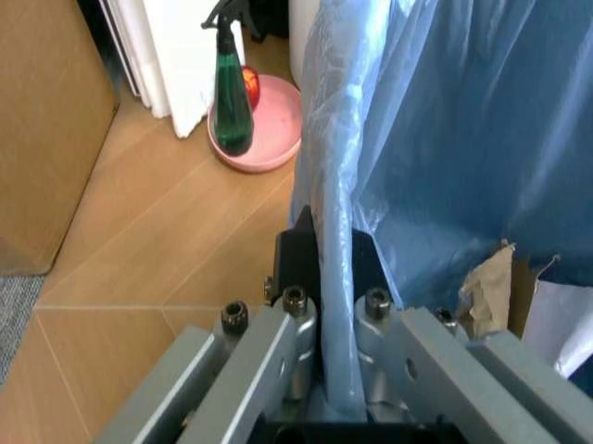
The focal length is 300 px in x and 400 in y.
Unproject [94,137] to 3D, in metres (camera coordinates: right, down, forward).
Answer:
(-0.388, -0.127, 0.576)

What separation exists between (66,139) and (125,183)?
0.105m

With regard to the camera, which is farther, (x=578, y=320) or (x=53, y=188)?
(x=53, y=188)

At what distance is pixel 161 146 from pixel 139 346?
30.9cm

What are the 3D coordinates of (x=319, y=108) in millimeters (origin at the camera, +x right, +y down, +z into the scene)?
(10, -33, 114)

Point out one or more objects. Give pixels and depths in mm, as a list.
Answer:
- spray bottle [230,92]: 526 mm

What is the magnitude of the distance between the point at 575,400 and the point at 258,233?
0.486 meters

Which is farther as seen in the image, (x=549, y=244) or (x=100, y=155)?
(x=100, y=155)

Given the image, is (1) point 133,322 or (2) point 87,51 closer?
(1) point 133,322

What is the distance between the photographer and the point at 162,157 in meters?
0.600

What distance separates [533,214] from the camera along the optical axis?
0.210 m

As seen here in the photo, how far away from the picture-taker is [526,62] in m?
0.180

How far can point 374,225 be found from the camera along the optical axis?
0.859 ft

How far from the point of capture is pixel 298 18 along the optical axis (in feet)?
1.952

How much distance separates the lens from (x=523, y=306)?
0.206 meters

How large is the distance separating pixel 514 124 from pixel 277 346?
0.207 meters

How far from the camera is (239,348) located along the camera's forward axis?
7.6 centimetres

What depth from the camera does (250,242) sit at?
525mm
